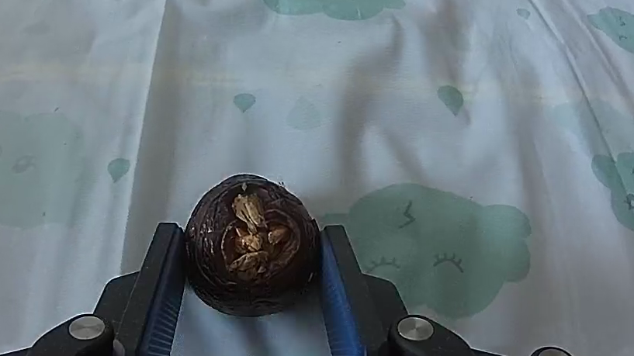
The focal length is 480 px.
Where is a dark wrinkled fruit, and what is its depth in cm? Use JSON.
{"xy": [252, 241], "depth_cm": 10.9}
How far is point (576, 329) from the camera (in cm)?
10.9
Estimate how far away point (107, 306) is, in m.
0.087
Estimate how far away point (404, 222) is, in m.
0.136
